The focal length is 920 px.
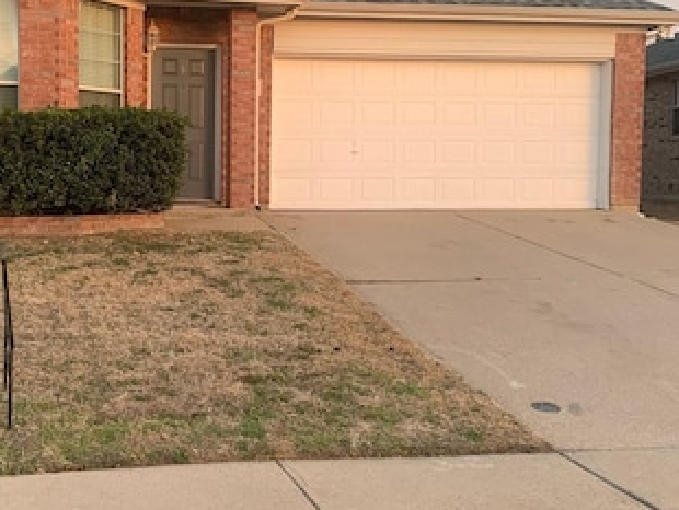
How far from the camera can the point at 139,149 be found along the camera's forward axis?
10.7 m

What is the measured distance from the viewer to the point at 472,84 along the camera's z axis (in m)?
14.5

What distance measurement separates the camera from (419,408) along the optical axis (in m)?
5.94

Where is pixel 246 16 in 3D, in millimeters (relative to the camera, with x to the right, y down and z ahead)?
(-1319, -3389, 12805)

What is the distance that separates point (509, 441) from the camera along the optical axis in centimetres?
556

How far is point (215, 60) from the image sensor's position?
43.7 feet

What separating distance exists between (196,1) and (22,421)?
338 inches

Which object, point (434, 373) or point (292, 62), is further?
point (292, 62)

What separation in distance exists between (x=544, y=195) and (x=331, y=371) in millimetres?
9262

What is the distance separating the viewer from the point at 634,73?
15040mm

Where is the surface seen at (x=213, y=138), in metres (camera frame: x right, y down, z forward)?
(-1.88, -1.74, 13.52)

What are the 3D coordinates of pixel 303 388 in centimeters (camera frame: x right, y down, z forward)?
(-25, 87, 610)

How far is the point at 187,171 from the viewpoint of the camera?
1349 cm

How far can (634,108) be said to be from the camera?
15081mm

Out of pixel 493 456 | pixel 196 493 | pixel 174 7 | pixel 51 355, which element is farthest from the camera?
pixel 174 7

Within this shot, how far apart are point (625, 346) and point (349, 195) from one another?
22.7ft

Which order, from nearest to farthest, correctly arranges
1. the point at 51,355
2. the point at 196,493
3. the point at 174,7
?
the point at 196,493 < the point at 51,355 < the point at 174,7

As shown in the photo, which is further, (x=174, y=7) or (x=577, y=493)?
(x=174, y=7)

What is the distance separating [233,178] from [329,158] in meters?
1.62

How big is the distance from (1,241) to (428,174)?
6.91 meters

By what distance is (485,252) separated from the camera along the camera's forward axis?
11.0 metres

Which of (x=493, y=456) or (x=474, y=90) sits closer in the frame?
(x=493, y=456)

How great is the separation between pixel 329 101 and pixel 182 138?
333 centimetres
